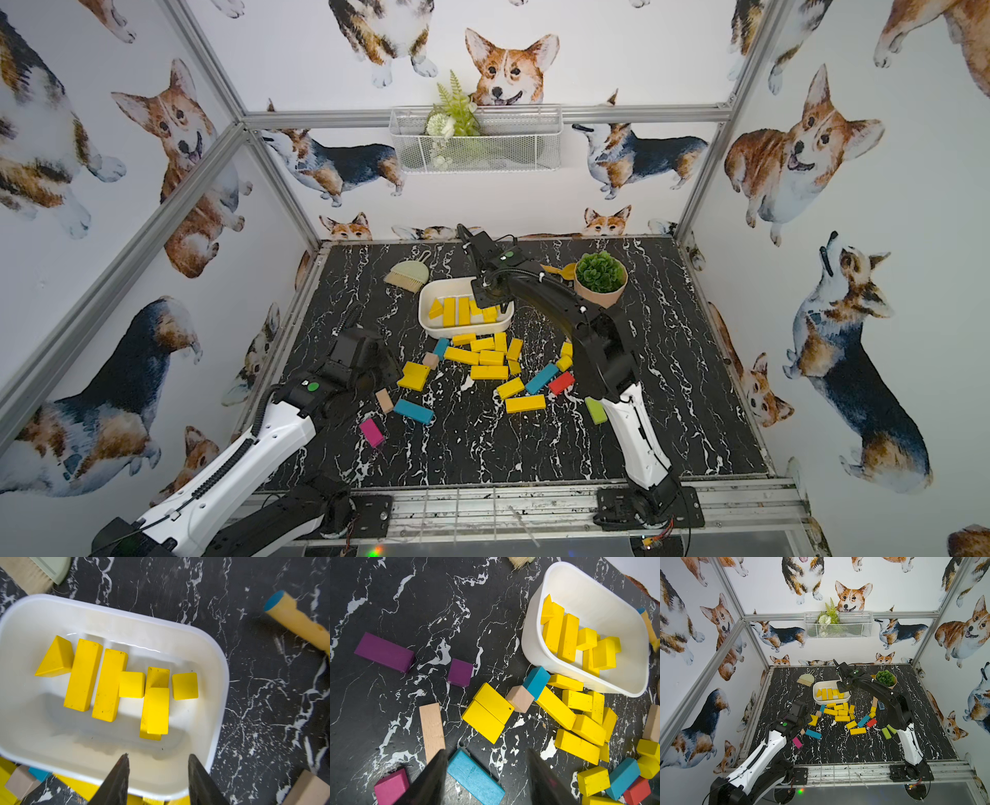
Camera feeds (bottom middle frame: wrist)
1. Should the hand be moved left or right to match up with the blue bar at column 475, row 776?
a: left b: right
a
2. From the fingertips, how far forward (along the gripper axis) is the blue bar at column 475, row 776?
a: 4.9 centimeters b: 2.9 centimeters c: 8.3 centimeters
a
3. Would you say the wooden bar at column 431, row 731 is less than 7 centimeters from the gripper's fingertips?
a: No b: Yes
a
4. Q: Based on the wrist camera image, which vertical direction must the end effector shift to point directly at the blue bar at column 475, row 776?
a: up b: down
b
